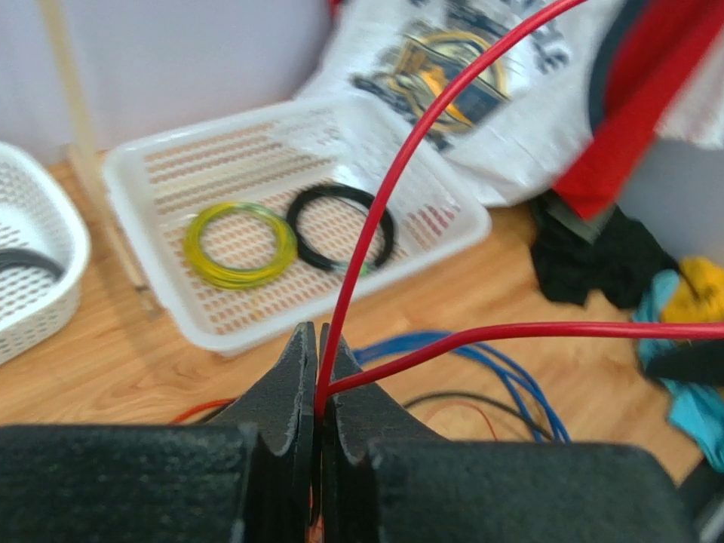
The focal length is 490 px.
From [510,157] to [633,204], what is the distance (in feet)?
0.77

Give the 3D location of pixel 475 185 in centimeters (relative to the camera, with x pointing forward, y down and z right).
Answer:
(65.8, -11.2, 14.7)

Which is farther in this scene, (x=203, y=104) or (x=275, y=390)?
(x=203, y=104)

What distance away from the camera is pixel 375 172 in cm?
64.8

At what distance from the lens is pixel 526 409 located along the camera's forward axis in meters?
0.54

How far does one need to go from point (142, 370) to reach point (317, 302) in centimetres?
19.2

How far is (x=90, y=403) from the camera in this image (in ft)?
1.41

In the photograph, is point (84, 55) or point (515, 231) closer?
point (84, 55)

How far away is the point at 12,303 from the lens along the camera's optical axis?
18.20 inches

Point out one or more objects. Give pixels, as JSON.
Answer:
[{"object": "red cable", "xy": [374, 216]}]

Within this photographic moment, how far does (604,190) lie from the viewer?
1.898 ft

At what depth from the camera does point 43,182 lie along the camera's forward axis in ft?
1.51

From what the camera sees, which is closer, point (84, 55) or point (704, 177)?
point (84, 55)

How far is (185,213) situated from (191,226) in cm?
2.9

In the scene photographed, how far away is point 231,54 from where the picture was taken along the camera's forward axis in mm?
635

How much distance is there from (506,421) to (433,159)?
30.1 centimetres

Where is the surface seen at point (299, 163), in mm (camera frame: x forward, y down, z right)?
(638, -142, -84)

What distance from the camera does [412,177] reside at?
60.6 centimetres
